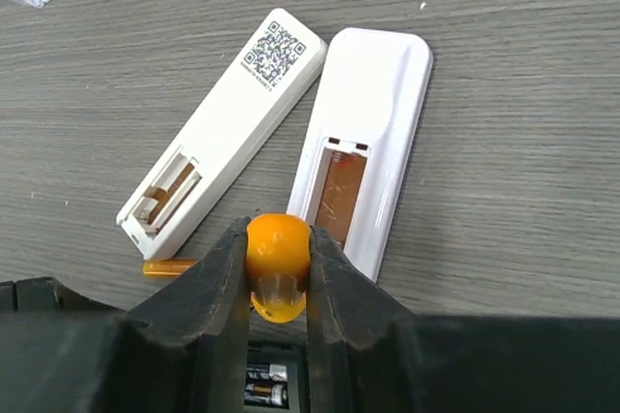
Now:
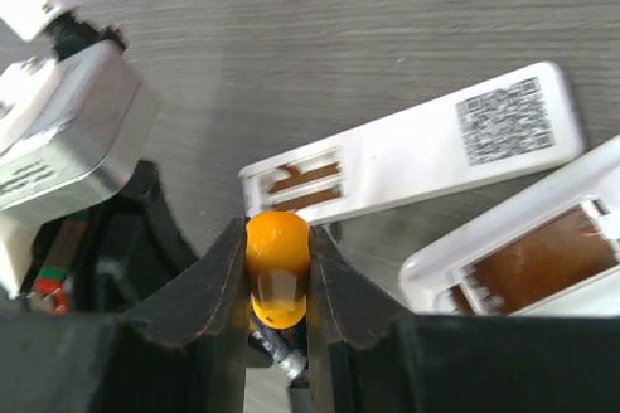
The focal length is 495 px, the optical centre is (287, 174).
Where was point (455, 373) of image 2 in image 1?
on the gripper
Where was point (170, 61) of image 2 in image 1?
[30, 71]
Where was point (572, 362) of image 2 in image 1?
on the gripper
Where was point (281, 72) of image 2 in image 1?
[130, 73]
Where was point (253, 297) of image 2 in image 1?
on the gripper
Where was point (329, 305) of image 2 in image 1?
on the gripper
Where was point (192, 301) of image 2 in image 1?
on the gripper
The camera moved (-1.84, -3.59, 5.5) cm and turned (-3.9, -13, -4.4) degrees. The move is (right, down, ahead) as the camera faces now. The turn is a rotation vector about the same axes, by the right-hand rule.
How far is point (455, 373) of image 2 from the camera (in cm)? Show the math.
Same point in image 1: it moves with the camera, so can't triangulate
Estimated depth ~ 3.1 cm
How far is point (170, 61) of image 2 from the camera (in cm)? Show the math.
Same point in image 1: (30, 71)
Lens distortion: small
With the camera's turn undone = (30, 71) rotated by (3.9, 13, 4.4) degrees = (166, 31)
Shift in y = 31 - 61 = -30 px
Pixels from centre = 31 - 174 = -143 px
Depth = (focal length * move down - pixels from centre * move ahead) / shift = (495 * (-3.59) - (-143) * 5.5) / (-30) = (-1777.05 - (-786.5)) / (-30) = -990.55 / (-30) = 33.0 cm
